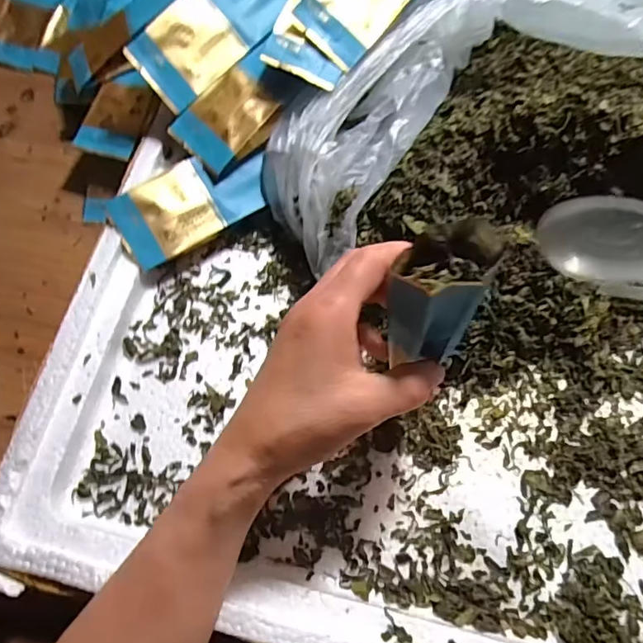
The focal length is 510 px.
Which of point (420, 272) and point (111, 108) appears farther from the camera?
point (111, 108)

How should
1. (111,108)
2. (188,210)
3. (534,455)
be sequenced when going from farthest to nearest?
(111,108), (188,210), (534,455)

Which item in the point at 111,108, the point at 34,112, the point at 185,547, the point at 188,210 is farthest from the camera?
the point at 34,112

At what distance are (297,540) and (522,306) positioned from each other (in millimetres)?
213

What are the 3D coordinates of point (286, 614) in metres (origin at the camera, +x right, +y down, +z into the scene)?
(-0.019, 0.163, 0.271)

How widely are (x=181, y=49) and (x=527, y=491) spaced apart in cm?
38.6

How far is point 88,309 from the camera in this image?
13.37 inches

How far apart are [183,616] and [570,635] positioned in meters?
0.218

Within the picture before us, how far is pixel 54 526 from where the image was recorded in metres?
0.286

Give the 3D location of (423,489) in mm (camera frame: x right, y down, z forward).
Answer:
(65, 108, 324)

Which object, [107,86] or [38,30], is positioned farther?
[38,30]

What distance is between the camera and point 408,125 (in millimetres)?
356

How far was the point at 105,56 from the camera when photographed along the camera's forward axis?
1.384ft

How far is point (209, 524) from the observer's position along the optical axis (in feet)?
0.755

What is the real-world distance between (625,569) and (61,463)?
352mm

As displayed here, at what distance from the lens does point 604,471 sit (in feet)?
1.084

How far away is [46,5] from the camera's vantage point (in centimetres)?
51.7

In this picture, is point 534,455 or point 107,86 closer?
point 534,455

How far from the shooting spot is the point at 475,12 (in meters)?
0.359

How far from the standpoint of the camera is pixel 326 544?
0.307 metres

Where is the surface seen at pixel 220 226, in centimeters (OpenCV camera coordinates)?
(-7.5, -7.0, 37.4)

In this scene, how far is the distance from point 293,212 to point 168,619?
265 millimetres

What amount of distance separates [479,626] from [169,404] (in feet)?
0.772
